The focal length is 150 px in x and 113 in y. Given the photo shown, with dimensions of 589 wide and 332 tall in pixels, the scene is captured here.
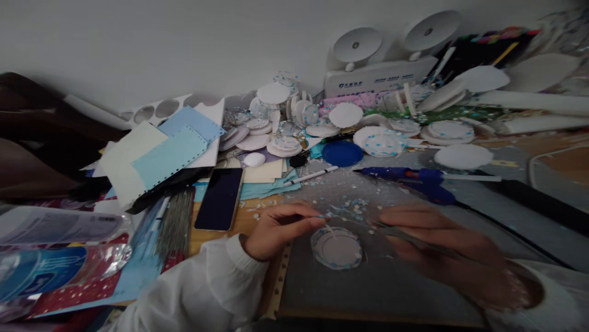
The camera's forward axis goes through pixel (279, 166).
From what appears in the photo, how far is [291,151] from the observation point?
31.6 cm

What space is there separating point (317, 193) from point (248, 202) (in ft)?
0.455

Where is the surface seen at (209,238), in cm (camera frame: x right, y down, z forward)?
(-12.6, 17.4, 26.4)

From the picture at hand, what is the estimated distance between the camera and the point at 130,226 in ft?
0.986

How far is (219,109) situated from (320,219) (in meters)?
0.378

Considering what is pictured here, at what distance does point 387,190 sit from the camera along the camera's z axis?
26.0cm

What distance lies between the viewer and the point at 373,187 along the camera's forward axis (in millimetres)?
268

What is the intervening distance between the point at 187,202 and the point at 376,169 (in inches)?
14.99

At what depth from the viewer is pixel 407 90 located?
26.1 centimetres

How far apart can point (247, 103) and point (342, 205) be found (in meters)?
0.428

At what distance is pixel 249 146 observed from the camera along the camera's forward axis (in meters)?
0.337

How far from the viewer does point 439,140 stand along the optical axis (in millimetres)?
298

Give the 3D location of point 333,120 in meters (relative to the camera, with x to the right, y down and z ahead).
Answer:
(0.118, -0.128, 0.314)

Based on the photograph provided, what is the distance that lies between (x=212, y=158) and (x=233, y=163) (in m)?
0.055

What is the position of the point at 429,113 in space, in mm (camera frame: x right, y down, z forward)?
(322, -147, 314)

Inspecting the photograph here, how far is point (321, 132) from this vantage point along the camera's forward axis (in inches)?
13.67

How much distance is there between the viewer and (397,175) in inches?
8.50

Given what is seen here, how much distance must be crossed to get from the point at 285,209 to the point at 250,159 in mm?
185
